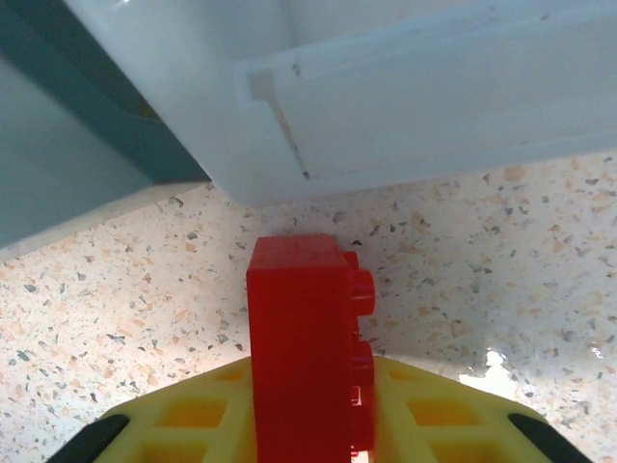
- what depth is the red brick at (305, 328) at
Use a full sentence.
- The z-distance from the camera to the red brick at (305, 328) is 69 mm.
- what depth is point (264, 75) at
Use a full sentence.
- The z-distance from the camera to point (264, 75) is 48 mm.
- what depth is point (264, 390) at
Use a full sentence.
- The z-distance from the camera to point (264, 390) is 71 mm.
